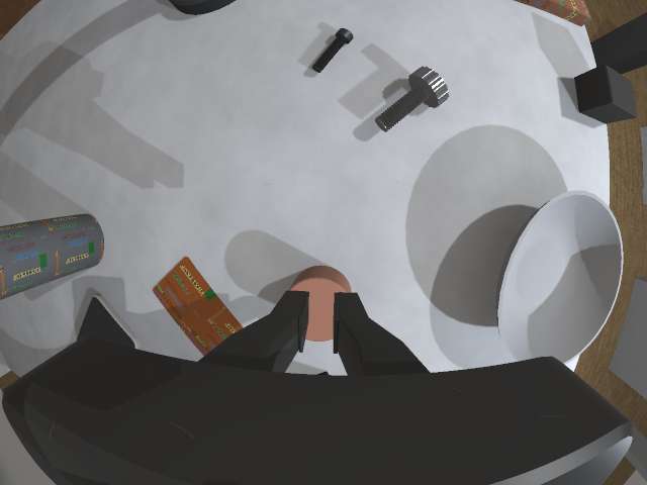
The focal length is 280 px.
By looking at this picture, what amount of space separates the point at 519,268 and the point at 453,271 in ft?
0.194

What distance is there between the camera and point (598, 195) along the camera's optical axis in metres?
0.174

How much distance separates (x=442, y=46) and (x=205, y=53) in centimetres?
18.8

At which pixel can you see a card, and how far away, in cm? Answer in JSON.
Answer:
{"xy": [195, 306], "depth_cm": 21.6}

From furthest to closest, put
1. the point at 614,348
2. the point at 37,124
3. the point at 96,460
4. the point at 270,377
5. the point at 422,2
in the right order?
the point at 614,348
the point at 37,124
the point at 422,2
the point at 270,377
the point at 96,460

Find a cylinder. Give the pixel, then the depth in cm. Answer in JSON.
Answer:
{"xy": [320, 298], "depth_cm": 17.3}

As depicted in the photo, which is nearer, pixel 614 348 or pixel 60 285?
pixel 60 285

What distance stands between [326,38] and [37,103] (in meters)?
0.373

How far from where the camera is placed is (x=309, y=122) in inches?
7.35

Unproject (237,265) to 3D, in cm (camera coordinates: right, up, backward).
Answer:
(-6.6, -1.7, -20.8)

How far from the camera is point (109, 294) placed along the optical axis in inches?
8.83

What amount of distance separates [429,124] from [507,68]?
0.096m

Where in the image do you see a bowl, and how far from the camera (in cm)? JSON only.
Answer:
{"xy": [559, 279], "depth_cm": 18.6}

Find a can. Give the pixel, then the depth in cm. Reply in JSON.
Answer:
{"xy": [47, 251], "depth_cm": 14.3}

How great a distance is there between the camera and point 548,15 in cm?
14.7

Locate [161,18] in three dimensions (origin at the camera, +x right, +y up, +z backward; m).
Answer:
(-0.153, 0.212, -0.176)

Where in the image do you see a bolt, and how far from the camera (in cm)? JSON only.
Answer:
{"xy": [423, 91], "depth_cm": 16.0}

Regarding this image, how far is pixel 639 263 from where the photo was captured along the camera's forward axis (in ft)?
2.745

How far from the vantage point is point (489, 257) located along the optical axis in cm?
19.2

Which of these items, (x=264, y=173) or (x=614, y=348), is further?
(x=614, y=348)

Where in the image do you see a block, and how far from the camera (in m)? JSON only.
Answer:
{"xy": [598, 98], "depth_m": 0.132}

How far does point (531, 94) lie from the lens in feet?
0.548

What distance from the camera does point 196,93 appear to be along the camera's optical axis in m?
0.188
